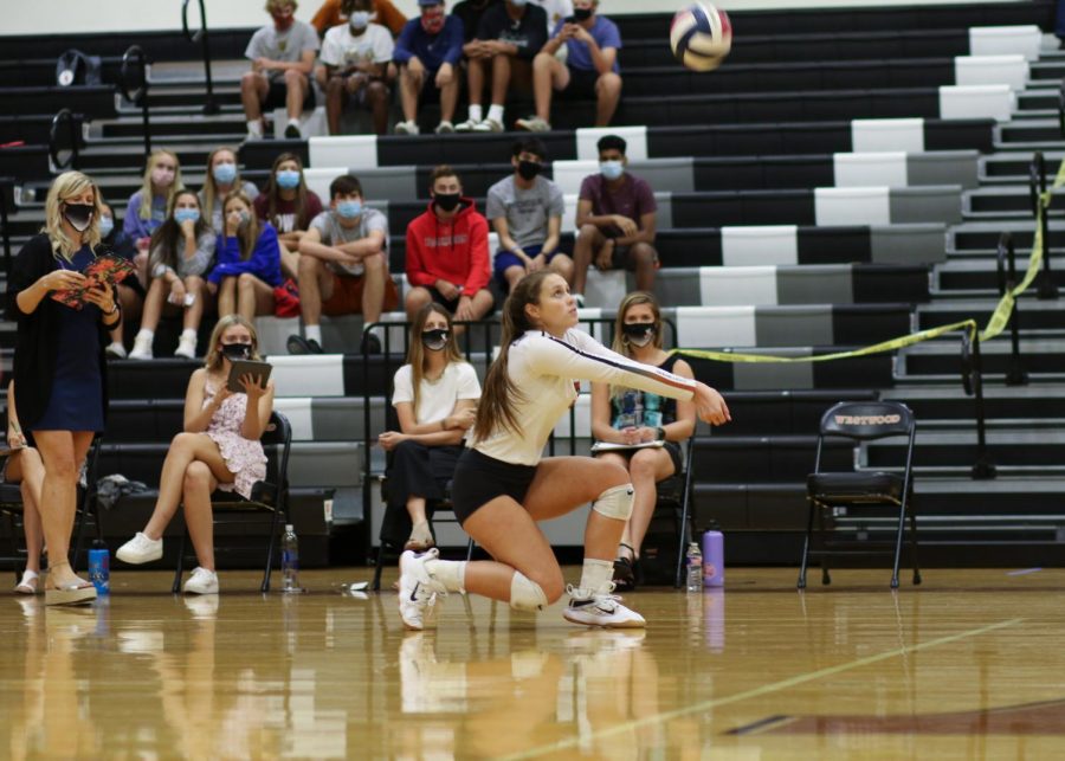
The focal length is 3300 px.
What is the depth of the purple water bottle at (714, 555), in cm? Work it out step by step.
Edges: (713, 528), (712, 588)
Actual size ≈ 25.7 cm
Size in the image = √((713 - 712)² + (588 - 528)²) = 60 px
Distance from the camera = focal length × actual size / size in the image = 3300 × 25.7 / 60 = 1413.5 cm
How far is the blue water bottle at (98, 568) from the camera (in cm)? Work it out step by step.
Edges: (99, 540), (98, 596)
Actual size ≈ 24.0 cm
Size in the image = √((99 - 98)² + (596 - 540)²) = 56 px
Distance from the camera = focal length × actual size / size in the image = 3300 × 24.0 / 56 = 1414.3 cm
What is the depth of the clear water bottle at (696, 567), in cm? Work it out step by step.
Edges: (694, 541), (694, 591)
Actual size ≈ 21.2 cm
Size in the image = 591 - 541 = 50 px
Distance from the camera = focal length × actual size / size in the image = 3300 × 21.2 / 50 = 1399.2 cm
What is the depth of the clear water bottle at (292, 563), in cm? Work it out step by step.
Edges: (291, 524), (291, 594)
Actual size ≈ 30.2 cm
Size in the image = 594 - 524 = 70 px
Distance from the camera = focal length × actual size / size in the image = 3300 × 30.2 / 70 = 1423.7 cm
